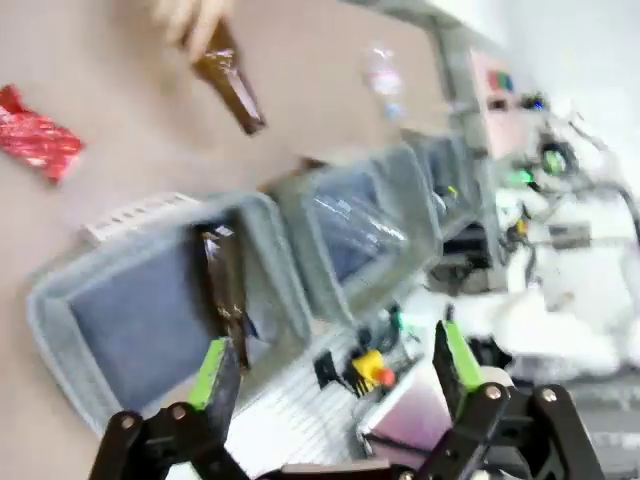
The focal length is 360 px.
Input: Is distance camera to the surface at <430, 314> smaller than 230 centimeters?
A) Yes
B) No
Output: A)
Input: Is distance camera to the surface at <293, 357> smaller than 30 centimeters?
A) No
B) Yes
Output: A)
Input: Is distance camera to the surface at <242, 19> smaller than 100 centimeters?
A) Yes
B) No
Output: A)
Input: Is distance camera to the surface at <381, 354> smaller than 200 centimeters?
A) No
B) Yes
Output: B)
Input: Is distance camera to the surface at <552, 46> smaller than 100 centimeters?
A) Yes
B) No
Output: B)
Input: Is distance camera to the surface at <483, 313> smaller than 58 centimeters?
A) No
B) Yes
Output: A)
